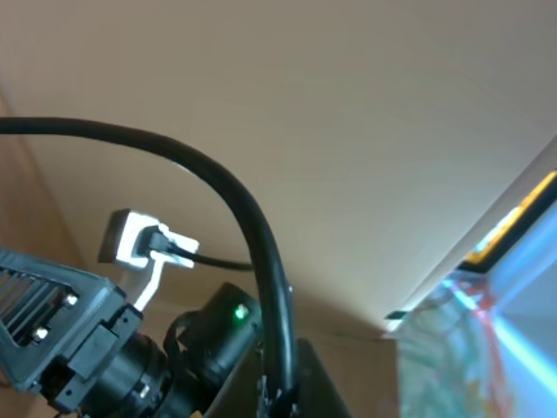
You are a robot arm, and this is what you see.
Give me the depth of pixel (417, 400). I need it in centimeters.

269.0

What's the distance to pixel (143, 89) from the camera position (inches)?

21.9

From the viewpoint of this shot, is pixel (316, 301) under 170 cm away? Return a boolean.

true

